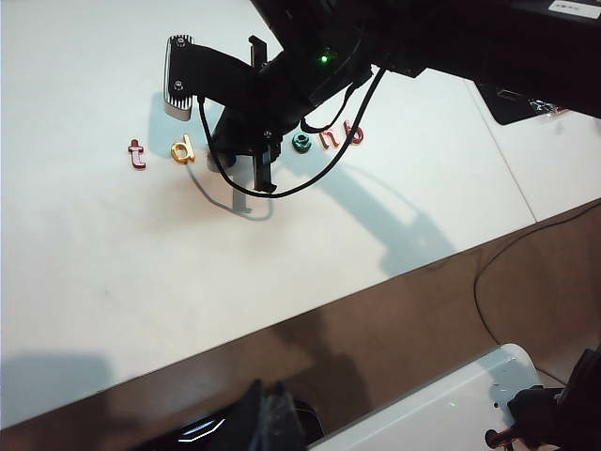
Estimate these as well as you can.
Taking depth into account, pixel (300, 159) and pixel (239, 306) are 19.5 cm apart.
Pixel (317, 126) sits 54.9 cm from the camera.
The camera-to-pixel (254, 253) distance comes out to 46.2 cm.
